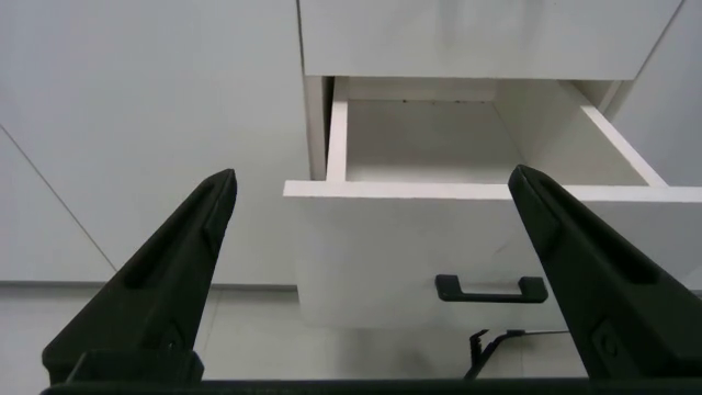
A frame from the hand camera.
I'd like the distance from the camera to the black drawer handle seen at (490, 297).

approximately 0.330 m

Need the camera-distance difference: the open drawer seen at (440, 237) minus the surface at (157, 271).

approximately 0.193 m

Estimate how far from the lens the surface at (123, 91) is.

approximately 0.401 m

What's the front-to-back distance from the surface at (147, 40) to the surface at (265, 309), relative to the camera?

approximately 0.366 m

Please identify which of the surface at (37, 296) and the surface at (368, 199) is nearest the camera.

the surface at (368, 199)

